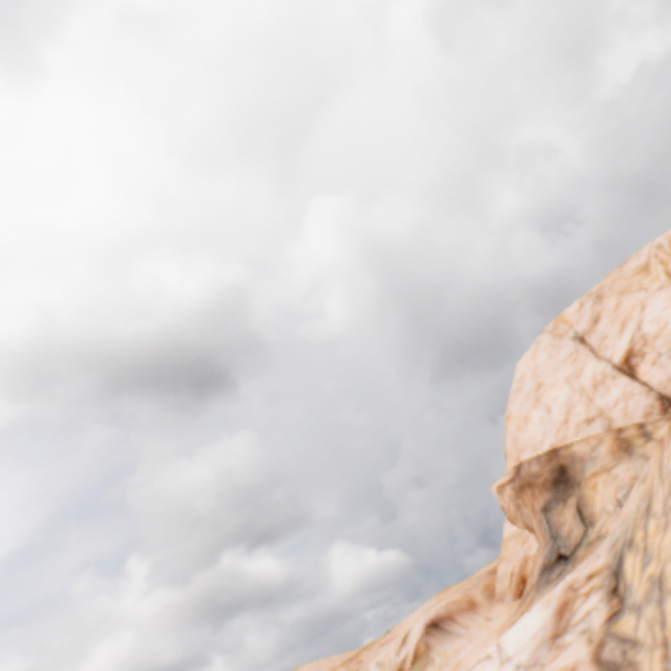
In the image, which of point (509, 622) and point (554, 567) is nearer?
point (554, 567)

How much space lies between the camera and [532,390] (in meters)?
41.5

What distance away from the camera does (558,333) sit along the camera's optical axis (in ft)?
138

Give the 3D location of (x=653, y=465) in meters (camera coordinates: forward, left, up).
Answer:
(15.98, -8.22, -3.23)

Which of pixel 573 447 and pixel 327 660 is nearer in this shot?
pixel 573 447

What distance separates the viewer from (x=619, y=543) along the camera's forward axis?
16581 millimetres

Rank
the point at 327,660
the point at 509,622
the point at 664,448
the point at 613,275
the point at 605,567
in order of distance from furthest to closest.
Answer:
the point at 327,660
the point at 613,275
the point at 509,622
the point at 605,567
the point at 664,448

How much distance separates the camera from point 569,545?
102ft

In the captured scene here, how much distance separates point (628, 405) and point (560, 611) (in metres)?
21.1

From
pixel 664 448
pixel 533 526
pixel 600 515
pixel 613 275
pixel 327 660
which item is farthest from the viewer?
pixel 327 660

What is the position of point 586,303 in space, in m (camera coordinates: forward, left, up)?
(41.02, -17.27, 2.45)

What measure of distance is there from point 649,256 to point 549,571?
18.8 metres

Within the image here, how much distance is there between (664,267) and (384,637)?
108 ft

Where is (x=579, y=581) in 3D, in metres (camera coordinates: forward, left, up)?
(17.21, -6.63, -6.47)

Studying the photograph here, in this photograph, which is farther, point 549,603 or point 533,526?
point 533,526

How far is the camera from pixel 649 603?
13.8m

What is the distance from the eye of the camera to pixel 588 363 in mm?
38011

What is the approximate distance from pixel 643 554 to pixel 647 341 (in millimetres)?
23130

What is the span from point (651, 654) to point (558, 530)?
2034 centimetres

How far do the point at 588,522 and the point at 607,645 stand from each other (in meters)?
16.9

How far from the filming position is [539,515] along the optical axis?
34802mm

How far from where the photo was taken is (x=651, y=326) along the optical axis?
3476 centimetres

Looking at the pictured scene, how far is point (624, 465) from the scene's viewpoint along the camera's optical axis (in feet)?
93.4
